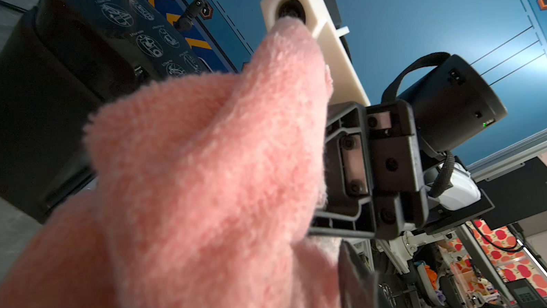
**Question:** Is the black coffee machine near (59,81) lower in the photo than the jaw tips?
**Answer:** No

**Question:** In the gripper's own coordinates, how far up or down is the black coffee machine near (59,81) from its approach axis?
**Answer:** 3.0 centimeters up

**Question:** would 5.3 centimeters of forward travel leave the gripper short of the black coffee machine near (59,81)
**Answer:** Yes

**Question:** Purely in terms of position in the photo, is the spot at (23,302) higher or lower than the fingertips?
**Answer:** Lower

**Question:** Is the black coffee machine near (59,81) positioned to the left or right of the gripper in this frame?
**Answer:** Left

